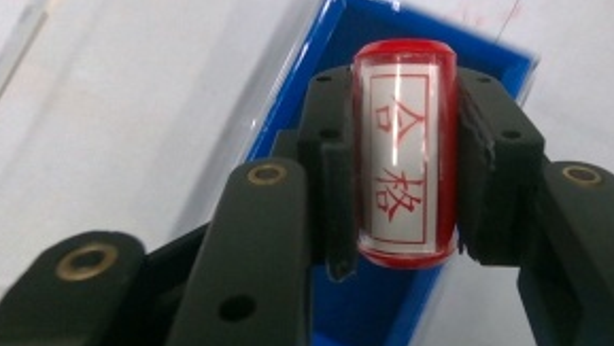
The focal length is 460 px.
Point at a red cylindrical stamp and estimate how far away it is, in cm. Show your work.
Position in the image: (402, 75)
Endpoints: (404, 41), (404, 268)
Size in the image = 268 - 41 = 227 px
Physical size ≈ 4.9 cm
Distance = focal length × physical size / size in the image = 460 × 4.9 / 227 = 9.9 cm
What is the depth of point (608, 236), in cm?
6.5
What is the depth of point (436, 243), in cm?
9.9
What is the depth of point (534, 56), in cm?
18.8
